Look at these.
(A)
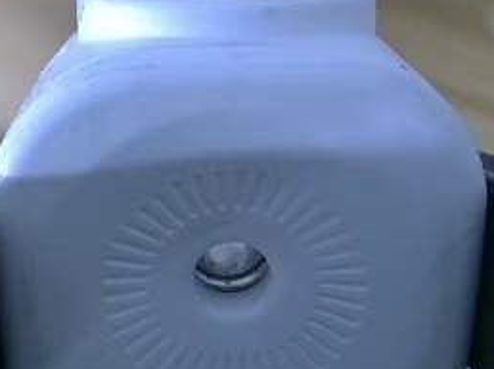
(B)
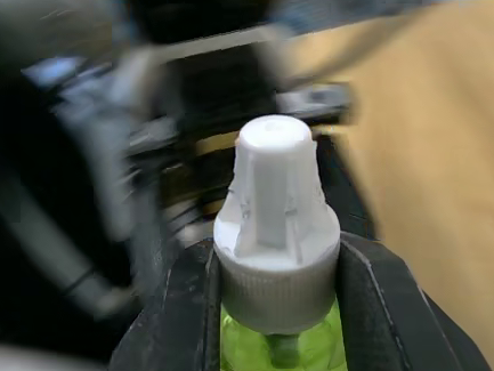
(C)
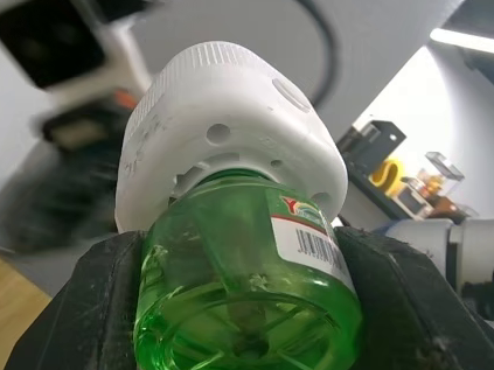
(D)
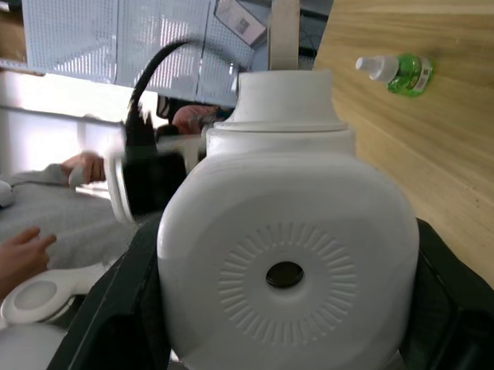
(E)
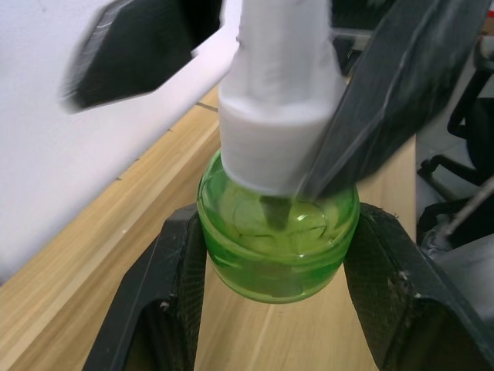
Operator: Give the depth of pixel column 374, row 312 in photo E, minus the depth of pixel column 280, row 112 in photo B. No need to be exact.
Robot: -9 cm
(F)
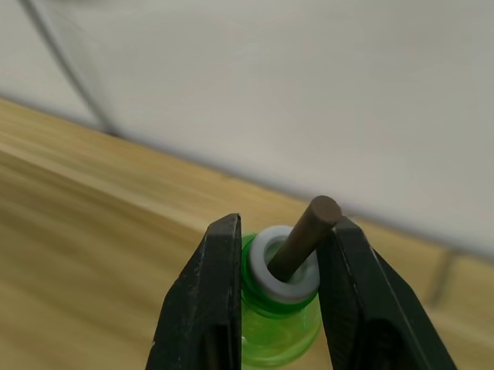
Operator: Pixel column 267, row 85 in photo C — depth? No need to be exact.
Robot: about 11 cm
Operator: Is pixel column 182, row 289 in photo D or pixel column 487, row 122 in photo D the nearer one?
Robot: pixel column 182, row 289 in photo D
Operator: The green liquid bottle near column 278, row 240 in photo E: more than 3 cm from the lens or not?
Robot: yes
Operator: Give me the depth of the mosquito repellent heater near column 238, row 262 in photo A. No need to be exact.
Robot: about 9 cm
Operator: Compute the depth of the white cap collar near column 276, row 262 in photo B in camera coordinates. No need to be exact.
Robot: about 8 cm
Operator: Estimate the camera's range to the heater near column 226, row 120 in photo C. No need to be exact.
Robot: about 11 cm
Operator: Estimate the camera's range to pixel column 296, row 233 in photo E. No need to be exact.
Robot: about 7 cm
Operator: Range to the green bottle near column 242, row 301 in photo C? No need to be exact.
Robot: about 7 cm
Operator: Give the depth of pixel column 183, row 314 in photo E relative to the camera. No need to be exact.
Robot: about 6 cm
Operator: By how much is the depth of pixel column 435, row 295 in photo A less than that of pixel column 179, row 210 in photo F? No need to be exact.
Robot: 17 cm
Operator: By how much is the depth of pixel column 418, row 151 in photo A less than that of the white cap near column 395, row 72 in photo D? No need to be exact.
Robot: 25 cm
